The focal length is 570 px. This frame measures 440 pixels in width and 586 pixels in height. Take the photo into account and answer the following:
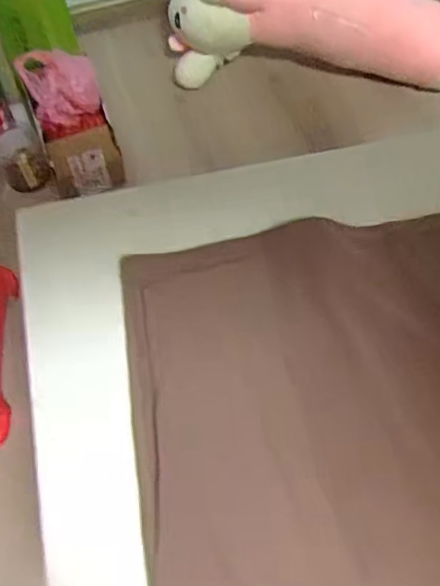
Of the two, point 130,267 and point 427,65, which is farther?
point 427,65

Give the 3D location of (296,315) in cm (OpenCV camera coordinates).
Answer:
(5.8, 1.8, 43.1)

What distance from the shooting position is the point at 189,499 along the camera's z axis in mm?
370

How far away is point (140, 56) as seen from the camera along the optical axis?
1.24m

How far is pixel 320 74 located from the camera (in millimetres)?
1140

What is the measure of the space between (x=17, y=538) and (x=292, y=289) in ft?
2.82

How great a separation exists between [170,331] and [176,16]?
2.607 ft

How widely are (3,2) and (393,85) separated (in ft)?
2.49

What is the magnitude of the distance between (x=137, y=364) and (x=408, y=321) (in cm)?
20.5

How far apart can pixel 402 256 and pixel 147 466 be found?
0.830 feet

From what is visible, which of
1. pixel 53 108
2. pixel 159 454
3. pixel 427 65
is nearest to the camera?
pixel 159 454

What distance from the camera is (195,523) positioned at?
1.194 feet

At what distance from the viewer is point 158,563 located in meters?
0.35

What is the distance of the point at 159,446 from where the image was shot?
38.7cm

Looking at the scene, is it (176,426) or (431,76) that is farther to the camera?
(431,76)

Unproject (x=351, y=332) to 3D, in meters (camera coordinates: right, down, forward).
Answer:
(0.097, 0.030, 0.427)

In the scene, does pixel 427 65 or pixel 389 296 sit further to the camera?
pixel 427 65

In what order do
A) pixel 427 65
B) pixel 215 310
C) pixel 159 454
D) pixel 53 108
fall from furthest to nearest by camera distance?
1. pixel 427 65
2. pixel 53 108
3. pixel 215 310
4. pixel 159 454

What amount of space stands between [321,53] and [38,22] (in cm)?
52.0

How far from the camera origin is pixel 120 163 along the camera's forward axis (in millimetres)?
969

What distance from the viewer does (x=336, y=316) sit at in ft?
1.42

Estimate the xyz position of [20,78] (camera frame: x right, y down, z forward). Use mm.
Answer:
(-332, -356, 930)

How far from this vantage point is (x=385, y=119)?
1.27m
